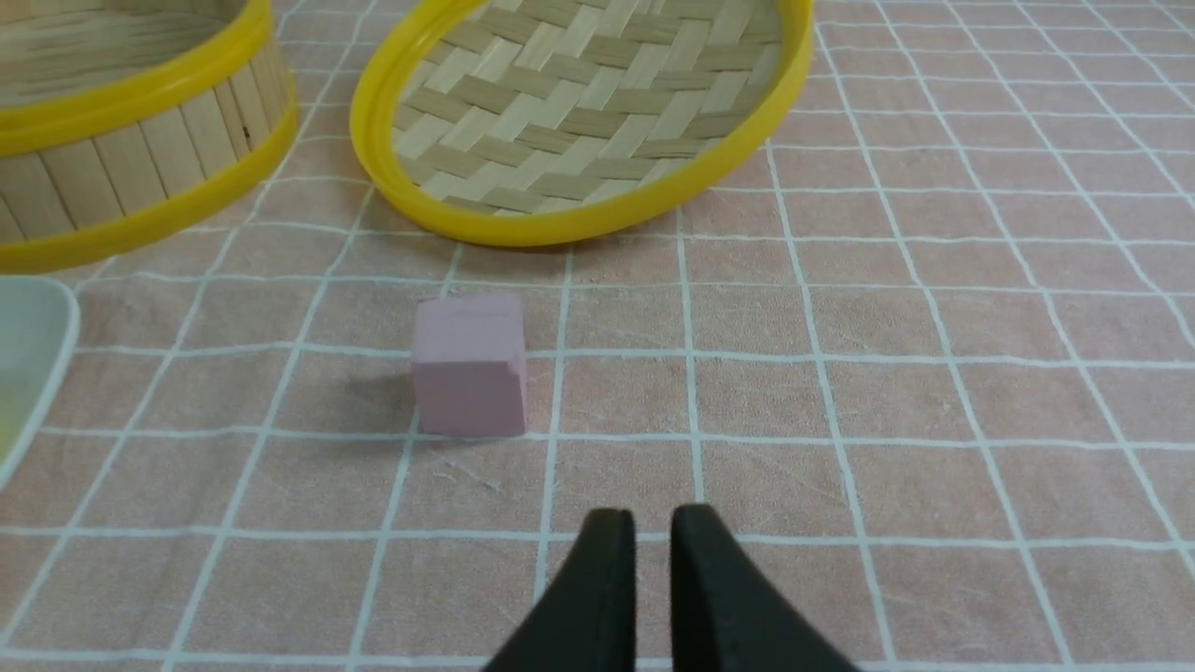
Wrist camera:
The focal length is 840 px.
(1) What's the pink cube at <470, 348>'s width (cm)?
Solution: Around 4 cm.
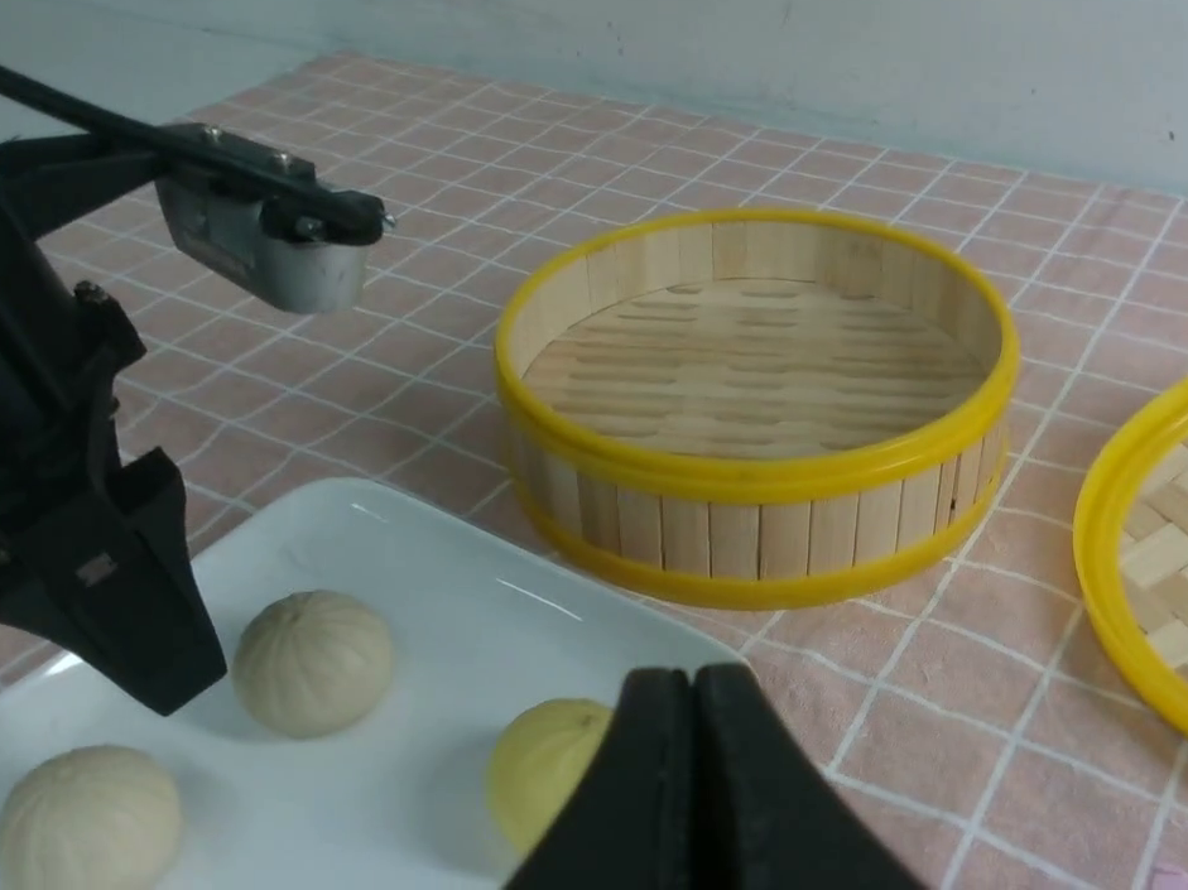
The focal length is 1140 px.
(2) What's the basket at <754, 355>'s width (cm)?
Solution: Around 20 cm.
